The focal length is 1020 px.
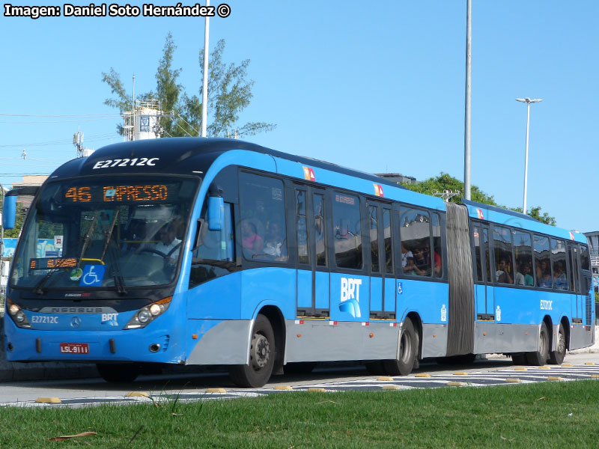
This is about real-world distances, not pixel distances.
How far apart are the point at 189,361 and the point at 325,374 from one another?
671 cm

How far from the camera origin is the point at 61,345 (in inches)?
490

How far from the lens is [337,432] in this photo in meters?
7.54

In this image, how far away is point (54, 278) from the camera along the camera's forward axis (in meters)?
12.7

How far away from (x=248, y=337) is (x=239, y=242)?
1227mm

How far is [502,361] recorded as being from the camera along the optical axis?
90.0 feet

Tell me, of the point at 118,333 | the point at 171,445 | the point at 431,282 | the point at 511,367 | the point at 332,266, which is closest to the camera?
the point at 171,445

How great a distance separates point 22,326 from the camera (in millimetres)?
12742

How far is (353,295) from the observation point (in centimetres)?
1630

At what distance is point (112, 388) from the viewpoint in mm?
13305

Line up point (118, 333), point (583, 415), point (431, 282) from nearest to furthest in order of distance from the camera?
point (583, 415) < point (118, 333) < point (431, 282)

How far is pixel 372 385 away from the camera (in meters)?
13.7

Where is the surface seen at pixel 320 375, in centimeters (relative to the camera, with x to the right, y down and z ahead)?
(37, 273, 1845)

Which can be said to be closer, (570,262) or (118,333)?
(118,333)

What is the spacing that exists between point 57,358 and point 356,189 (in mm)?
6217

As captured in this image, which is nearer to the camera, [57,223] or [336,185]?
[57,223]

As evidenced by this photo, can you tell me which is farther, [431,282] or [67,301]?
[431,282]

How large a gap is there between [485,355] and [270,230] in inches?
686

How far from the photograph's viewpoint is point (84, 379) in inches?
640

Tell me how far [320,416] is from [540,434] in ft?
5.92

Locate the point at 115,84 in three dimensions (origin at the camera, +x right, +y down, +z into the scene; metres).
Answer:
(-6.88, -5.26, 38.16)

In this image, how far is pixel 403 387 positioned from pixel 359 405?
372 centimetres

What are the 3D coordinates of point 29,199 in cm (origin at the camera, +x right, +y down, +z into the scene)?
(-396, -37, 1496)
